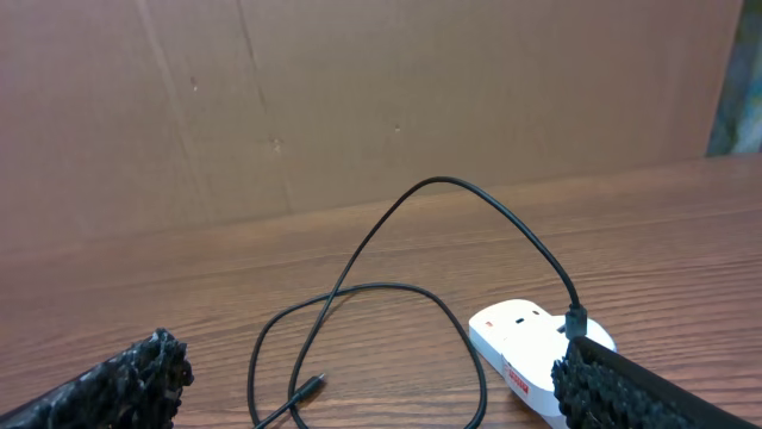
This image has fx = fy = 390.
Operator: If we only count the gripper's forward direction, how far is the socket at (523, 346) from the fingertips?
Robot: 12.4 centimetres
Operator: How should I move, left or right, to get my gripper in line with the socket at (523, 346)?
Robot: right
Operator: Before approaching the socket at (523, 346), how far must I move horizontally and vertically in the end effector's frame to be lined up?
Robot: right 9.5 centimetres / down 11.4 centimetres
